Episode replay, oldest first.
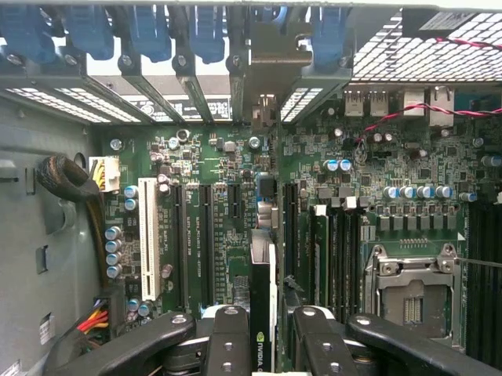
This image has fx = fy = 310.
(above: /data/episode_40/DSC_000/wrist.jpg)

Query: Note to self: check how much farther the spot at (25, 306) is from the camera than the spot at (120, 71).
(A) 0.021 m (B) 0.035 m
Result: B
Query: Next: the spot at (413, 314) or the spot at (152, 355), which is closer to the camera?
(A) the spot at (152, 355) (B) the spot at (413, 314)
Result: A
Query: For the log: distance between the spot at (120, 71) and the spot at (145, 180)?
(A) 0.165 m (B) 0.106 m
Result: B
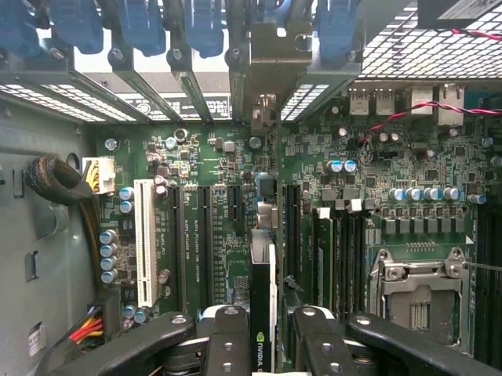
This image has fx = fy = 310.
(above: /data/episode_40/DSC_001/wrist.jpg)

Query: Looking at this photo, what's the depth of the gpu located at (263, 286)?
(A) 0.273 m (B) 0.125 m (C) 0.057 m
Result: B
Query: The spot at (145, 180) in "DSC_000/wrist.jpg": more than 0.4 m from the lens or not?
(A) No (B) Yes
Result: A
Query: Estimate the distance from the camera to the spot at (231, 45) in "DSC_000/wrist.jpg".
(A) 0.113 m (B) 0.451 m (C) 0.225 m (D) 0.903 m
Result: A
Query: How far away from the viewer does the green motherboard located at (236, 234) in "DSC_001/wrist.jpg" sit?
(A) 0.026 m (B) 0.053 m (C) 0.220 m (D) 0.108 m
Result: C
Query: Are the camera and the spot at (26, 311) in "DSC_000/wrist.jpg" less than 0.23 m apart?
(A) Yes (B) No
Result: A
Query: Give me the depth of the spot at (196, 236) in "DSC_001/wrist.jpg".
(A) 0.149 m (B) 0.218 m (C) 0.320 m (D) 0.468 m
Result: B
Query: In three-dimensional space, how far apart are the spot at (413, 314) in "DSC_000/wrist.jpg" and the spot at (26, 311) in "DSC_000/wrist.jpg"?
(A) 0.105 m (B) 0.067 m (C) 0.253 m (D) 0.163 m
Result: C
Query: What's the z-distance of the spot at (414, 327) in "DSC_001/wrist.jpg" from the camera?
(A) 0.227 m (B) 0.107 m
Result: A
